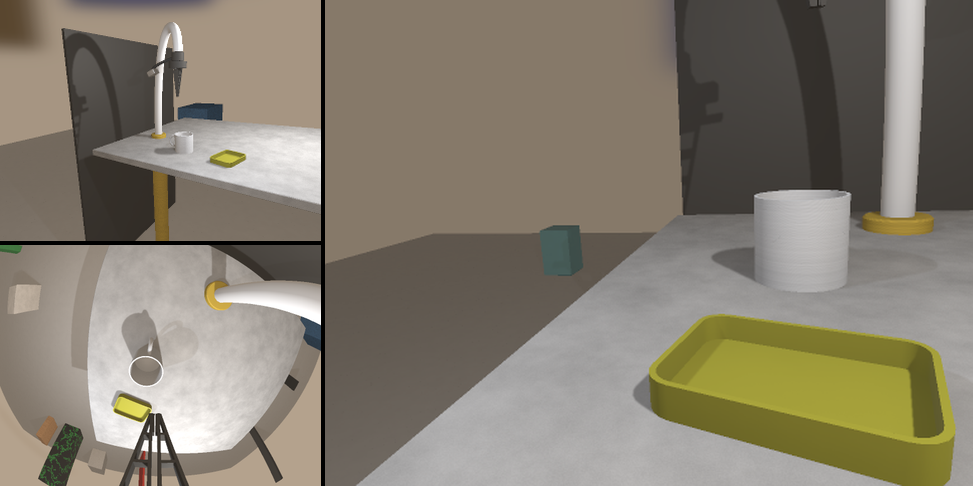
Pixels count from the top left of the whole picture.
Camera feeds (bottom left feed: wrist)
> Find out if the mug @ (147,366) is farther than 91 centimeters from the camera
No
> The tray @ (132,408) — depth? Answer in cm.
46.8
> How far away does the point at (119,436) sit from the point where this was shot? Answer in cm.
56.3
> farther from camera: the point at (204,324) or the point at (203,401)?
point at (203,401)
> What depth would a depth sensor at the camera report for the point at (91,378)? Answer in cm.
40.8
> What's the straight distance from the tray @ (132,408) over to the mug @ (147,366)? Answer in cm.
19.7
